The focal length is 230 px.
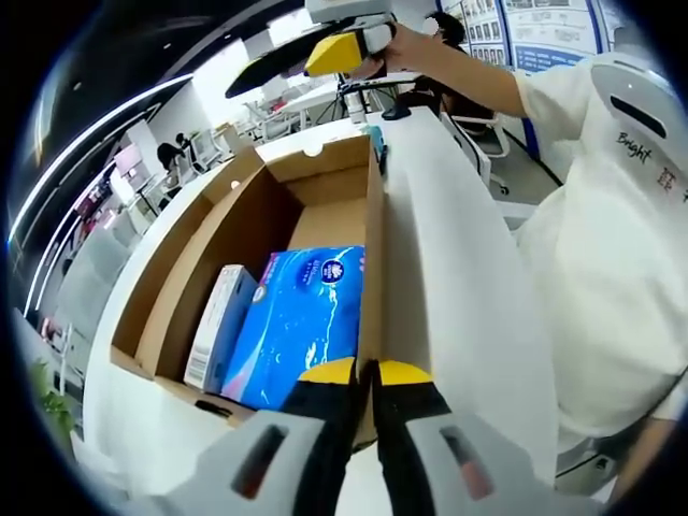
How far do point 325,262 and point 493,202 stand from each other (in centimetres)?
23.7

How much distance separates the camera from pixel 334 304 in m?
0.142

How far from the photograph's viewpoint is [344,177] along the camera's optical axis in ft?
0.938

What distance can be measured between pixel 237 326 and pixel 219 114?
519.4cm

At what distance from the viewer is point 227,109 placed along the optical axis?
3.233m

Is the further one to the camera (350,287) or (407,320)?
(407,320)

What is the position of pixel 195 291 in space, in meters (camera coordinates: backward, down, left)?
(-0.160, 0.027, 0.145)

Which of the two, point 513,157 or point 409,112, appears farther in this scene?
point 513,157

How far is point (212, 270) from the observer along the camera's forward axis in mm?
184

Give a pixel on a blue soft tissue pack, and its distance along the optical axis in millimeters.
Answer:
(302, 324), 138 millimeters

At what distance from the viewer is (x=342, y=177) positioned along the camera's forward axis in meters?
0.286

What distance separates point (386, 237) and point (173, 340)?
240 millimetres

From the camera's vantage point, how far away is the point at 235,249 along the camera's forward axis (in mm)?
219

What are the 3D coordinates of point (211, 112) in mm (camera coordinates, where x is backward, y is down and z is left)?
(-3176, -3127, 3099)

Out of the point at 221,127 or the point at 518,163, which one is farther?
the point at 221,127

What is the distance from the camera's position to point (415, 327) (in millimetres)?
185

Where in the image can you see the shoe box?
(203,230)

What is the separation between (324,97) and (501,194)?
167.4cm

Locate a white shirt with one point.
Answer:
(613, 248)

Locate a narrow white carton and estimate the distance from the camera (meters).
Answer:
(220,324), 0.150 meters

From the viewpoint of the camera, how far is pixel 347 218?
0.289 metres
